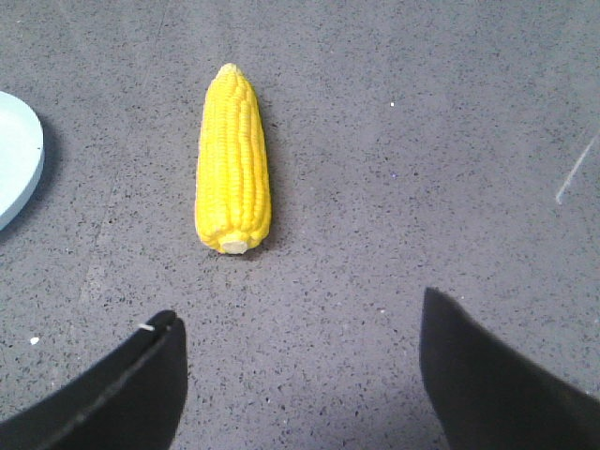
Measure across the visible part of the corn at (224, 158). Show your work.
True size: about 4.7 cm
Endpoints: (199, 158), (265, 158)
Size in the image = 265 - 199 = 66 px
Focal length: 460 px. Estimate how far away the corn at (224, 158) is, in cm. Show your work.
Distance from the camera = focal length * true size / size in the image = 460 * 4.7 / 66 = 32.8 cm
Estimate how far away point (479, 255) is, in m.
0.321
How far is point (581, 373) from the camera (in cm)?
27.4
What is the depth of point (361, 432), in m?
0.259
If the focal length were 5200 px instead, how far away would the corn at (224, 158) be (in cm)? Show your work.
Distance from the camera = focal length * true size / size in the image = 5200 * 4.7 / 66 = 370.3 cm
